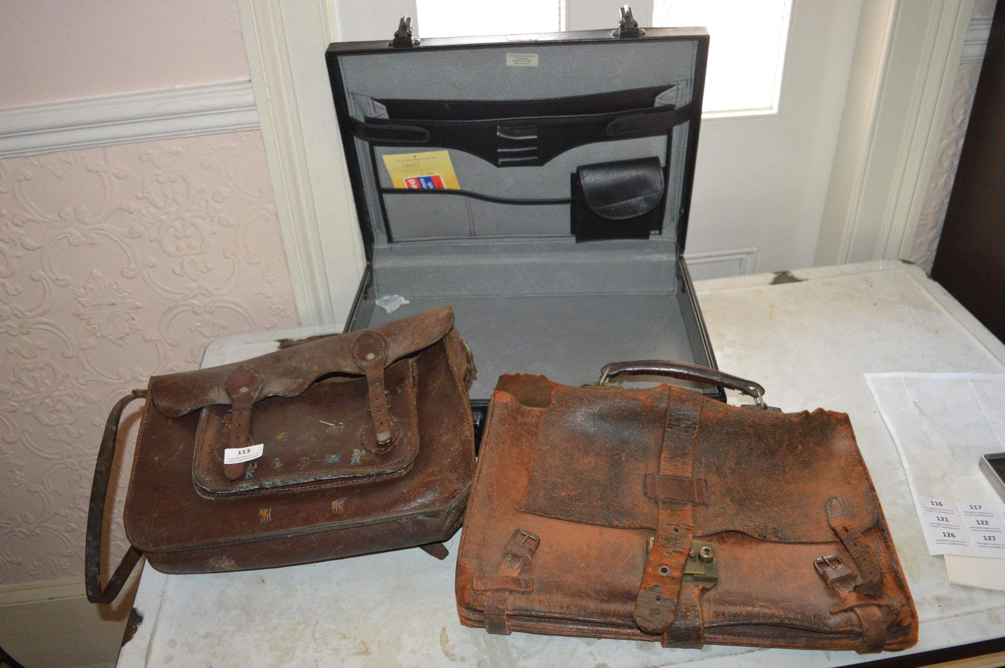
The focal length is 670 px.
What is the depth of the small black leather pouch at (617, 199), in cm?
116.8
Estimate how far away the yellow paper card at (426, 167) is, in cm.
117.9
